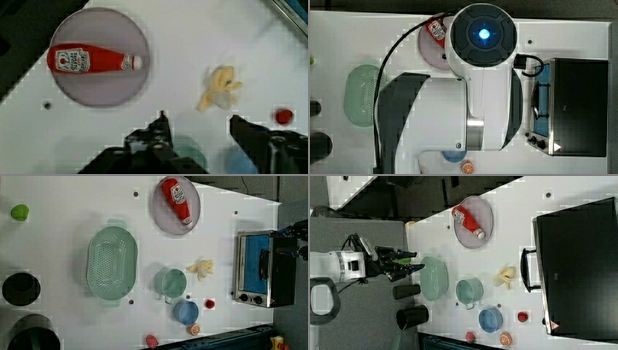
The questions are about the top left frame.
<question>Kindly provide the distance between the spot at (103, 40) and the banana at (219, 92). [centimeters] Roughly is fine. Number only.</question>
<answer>31</answer>
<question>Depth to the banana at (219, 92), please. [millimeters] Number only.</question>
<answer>558</answer>
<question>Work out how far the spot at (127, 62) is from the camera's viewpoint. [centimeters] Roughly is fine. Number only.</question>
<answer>52</answer>
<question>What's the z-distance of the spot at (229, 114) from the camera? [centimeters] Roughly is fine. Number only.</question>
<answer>56</answer>
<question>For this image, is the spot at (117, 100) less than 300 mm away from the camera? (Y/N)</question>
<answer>N</answer>
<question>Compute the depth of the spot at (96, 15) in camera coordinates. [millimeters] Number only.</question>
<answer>545</answer>
